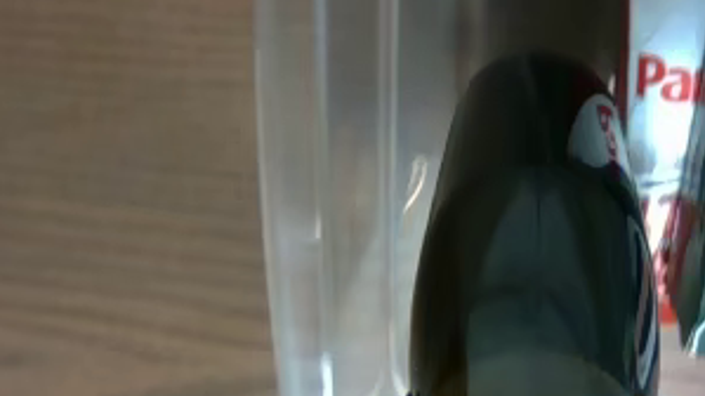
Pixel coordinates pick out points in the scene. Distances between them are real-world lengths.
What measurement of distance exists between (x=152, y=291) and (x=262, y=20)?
85 millimetres

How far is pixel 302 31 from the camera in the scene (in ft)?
0.624

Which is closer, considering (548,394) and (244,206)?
(548,394)

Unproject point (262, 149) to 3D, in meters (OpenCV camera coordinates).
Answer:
(-0.022, -0.012, 0.204)

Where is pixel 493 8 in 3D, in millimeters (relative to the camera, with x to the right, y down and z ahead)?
(33, -45, 176)

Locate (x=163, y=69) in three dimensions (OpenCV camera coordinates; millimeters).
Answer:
(-45, -32, 203)

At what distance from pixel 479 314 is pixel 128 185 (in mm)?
150

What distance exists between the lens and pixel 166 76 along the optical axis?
203 millimetres

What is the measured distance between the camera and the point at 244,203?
212 millimetres

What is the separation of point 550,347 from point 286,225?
13.6cm

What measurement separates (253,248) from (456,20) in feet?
0.273

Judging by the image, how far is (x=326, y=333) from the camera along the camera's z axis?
8.72 inches

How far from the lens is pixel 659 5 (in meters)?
0.133

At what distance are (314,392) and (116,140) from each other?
88 mm

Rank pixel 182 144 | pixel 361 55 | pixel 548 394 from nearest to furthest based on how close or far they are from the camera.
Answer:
1. pixel 548 394
2. pixel 361 55
3. pixel 182 144

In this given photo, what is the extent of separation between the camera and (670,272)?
5.66 inches

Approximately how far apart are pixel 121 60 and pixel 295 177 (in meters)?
0.051

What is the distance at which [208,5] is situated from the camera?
0.635ft

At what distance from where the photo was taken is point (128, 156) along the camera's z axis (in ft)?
0.703

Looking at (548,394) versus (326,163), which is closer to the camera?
(548,394)

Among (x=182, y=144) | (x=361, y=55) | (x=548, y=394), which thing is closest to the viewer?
(x=548, y=394)

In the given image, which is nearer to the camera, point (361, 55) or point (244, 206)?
point (361, 55)

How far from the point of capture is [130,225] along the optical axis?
0.728 feet
